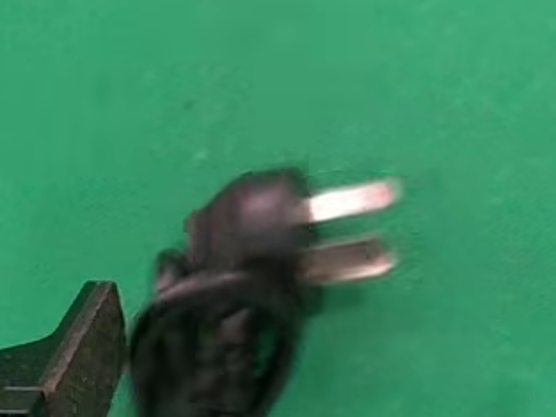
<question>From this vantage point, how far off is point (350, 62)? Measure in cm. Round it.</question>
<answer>20</answer>
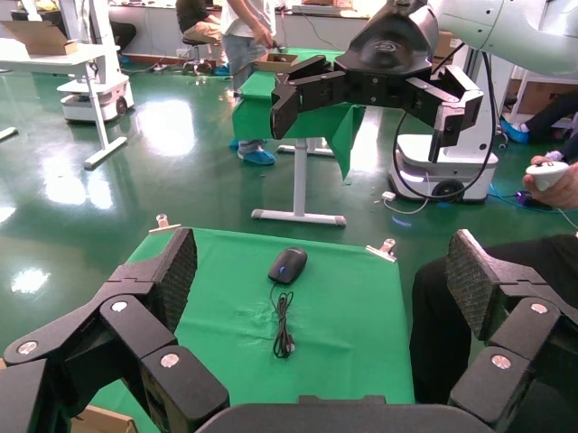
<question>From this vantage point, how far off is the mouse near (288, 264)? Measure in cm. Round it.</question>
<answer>83</answer>
